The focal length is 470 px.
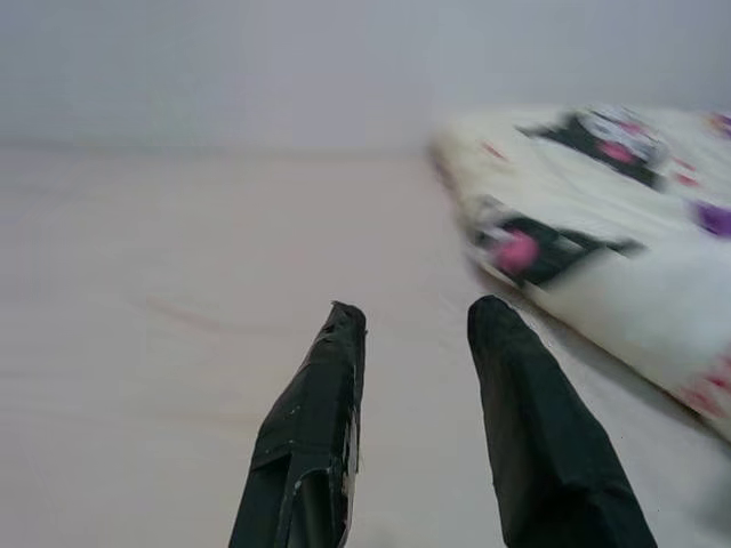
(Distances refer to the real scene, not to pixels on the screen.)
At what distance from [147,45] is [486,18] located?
0.561 metres

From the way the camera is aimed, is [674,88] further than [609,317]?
Yes

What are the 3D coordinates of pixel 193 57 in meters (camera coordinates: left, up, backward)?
(0.291, 0.357, -0.766)

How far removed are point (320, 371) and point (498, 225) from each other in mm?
407

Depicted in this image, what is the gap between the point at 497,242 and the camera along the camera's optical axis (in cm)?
43.9

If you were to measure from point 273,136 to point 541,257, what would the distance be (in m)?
0.559

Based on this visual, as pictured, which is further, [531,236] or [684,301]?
[531,236]

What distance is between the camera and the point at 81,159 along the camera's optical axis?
0.780m

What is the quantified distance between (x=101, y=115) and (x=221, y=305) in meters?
0.573

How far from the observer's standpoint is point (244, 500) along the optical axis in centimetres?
6.2

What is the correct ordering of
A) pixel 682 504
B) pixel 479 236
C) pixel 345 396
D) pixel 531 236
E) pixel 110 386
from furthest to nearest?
1. pixel 479 236
2. pixel 531 236
3. pixel 110 386
4. pixel 682 504
5. pixel 345 396

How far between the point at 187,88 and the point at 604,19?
711mm

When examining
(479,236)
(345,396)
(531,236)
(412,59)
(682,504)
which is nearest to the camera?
(345,396)

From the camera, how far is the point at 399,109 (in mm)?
802

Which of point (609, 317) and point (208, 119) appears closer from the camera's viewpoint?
point (609, 317)

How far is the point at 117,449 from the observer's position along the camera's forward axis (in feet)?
0.950

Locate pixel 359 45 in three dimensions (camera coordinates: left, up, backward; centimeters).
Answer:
(1.7, 37.8, -76.7)

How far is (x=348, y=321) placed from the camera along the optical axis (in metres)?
0.097

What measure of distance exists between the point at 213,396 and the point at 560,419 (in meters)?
0.305

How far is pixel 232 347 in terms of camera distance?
1.236 feet

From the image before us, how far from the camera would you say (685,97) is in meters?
0.854

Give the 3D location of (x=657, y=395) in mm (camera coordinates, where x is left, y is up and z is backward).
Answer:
(-211, -90, -340)

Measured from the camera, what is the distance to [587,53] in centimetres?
79.7
